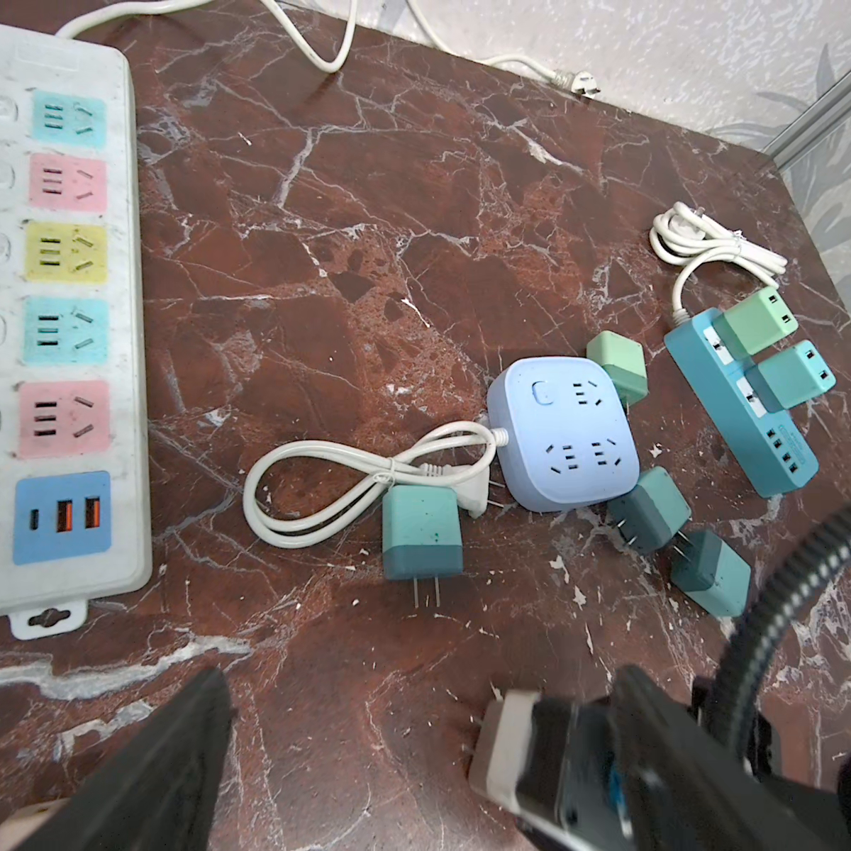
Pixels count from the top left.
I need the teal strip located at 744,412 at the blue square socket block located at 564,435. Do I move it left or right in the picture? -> Left.
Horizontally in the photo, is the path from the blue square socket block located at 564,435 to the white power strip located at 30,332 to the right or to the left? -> Left.
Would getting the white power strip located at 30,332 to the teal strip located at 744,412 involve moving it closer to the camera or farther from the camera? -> Farther.
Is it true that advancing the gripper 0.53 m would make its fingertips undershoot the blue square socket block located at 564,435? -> No.
